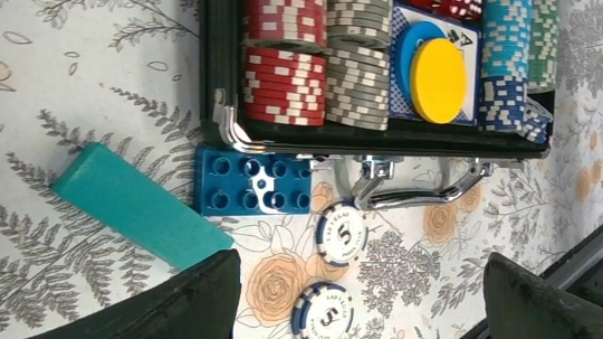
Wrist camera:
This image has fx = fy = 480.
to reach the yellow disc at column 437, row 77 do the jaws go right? Yes
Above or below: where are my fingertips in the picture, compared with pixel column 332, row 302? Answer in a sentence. The fingertips appear above pixel column 332, row 302 in the picture.
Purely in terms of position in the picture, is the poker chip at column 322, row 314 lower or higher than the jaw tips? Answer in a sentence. The poker chip at column 322, row 314 is lower in the picture.
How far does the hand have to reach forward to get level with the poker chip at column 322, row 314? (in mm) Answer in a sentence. The along-axis distance from the fingertips to the poker chip at column 322, row 314 works out to 48 millimetres.
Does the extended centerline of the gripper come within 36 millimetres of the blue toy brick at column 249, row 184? No
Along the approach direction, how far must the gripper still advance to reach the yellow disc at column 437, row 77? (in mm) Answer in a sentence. Projected onto the approach axis, the distance from the fingertips to the yellow disc at column 437, row 77 comes to 156 millimetres.
